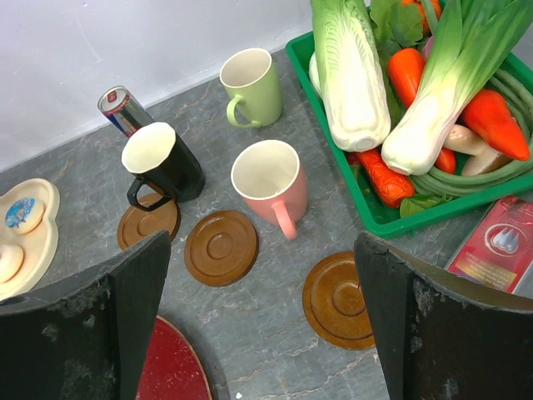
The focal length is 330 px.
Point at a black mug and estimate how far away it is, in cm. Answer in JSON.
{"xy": [156, 154], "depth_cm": 43.1}
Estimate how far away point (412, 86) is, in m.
0.405
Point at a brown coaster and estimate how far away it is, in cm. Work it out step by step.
Location: (336, 312)
Opposite edges: (323, 260), (344, 347)
Apparent size = sqrt((344 - 323)^2 + (347 - 260)^2) = 89 px
Real size ≈ 9.9 cm
Depth = focal length * real size / apparent size = 330 * 9.9 / 89 = 36.7 cm
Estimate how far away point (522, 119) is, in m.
0.366
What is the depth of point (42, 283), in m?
0.536
